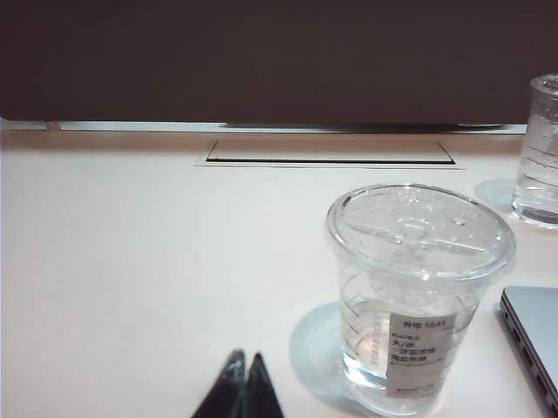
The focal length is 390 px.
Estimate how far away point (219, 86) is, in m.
0.689
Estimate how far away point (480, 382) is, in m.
0.271
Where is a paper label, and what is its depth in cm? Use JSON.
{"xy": [419, 339], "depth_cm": 20.4}
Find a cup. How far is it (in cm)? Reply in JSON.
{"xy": [421, 250], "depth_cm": 19.4}
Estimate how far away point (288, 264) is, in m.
0.390
